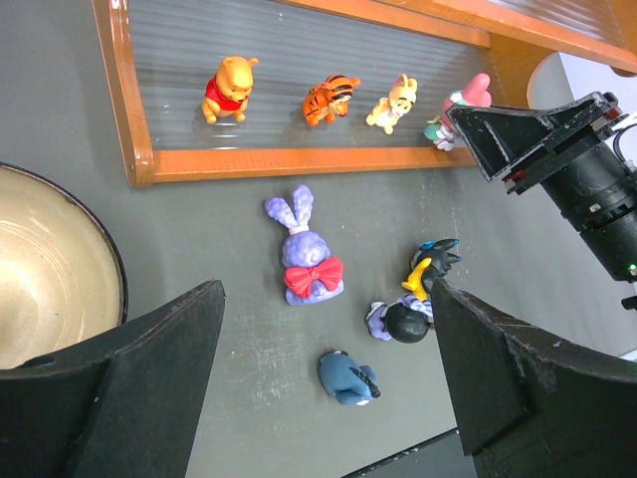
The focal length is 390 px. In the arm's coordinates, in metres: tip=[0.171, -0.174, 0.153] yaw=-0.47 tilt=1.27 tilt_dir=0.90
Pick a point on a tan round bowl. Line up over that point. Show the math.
Tan round bowl: at (63, 279)
Going straight down, the gripper lands at: (216, 327)
Offset right in the picture ≈ -0.092 m
Offset up in the picture ≈ 0.016 m
Picture right, in the arm's axes = (cos(yaw), sin(yaw)) = (cos(-0.47), sin(-0.47)) = (0.892, -0.453)
Picture up, in the arm's axes = (-sin(yaw), cos(yaw)) = (0.453, 0.892)
Move = offset right * picture right + offset up * picture up = -0.092 * (0.892, -0.453) + 0.016 * (0.453, 0.892) = (-0.075, 0.056) m
Goal = tip + move = (0.171, -0.174) + (-0.075, 0.056) = (0.096, -0.118) m
Distance to move = sqrt((-0.075)^2 + 0.056^2) = 0.094 m
Lined up before moving (within 0.02 m)? 0.094 >= 0.02, so no
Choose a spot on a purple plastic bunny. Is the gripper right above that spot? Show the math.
Purple plastic bunny: at (313, 279)
Going straight down, the gripper lands at: (216, 327)
Offset right in the picture ≈ 0.058 m
Offset up in the picture ≈ 0.035 m
Picture right, in the arm's axes = (cos(yaw), sin(yaw)) = (cos(-0.47), sin(-0.47)) = (0.892, -0.453)
Picture up, in the arm's axes = (-sin(yaw), cos(yaw)) = (0.453, 0.892)
Move = offset right * picture right + offset up * picture up = 0.058 * (0.892, -0.453) + 0.035 * (0.453, 0.892) = (0.068, 0.005) m
Goal = tip + move = (0.171, -0.174) + (0.068, 0.005) = (0.239, -0.169) m
Distance to move = sqrt(0.068^2 + 0.005^2) = 0.068 m
Lined up (within 0.02 m)? 0.068 >= 0.02, so no
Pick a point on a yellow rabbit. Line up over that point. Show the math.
Yellow rabbit: at (390, 109)
Going straight down, the gripper lands at: (216, 327)
Offset right in the picture ≈ 0.126 m
Offset up in the picture ≈ 0.196 m
Picture right, in the arm's axes = (cos(yaw), sin(yaw)) = (cos(-0.47), sin(-0.47)) = (0.892, -0.453)
Picture up, in the arm's axes = (-sin(yaw), cos(yaw)) = (0.453, 0.892)
Move = offset right * picture right + offset up * picture up = 0.126 * (0.892, -0.453) + 0.196 * (0.453, 0.892) = (0.201, 0.118) m
Goal = tip + move = (0.171, -0.174) + (0.201, 0.118) = (0.372, -0.056) m
Distance to move = sqrt(0.201^2 + 0.118^2) = 0.233 m
Lined up before moving (within 0.02 m)? 0.233 >= 0.02, so no
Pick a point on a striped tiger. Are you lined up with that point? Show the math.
Striped tiger: at (325, 100)
Going straight down, the gripper lands at: (216, 327)
Offset right in the picture ≈ 0.055 m
Offset up in the picture ≈ 0.175 m
Picture right, in the arm's axes = (cos(yaw), sin(yaw)) = (cos(-0.47), sin(-0.47)) = (0.892, -0.453)
Picture up, in the arm's axes = (-sin(yaw), cos(yaw)) = (0.453, 0.892)
Move = offset right * picture right + offset up * picture up = 0.055 * (0.892, -0.453) + 0.175 * (0.453, 0.892) = (0.128, 0.131) m
Goal = tip + move = (0.171, -0.174) + (0.128, 0.131) = (0.299, -0.043) m
Distance to move = sqrt(0.128^2 + 0.131^2) = 0.183 m
Lined up (within 0.02 m)? 0.183 >= 0.02, so no
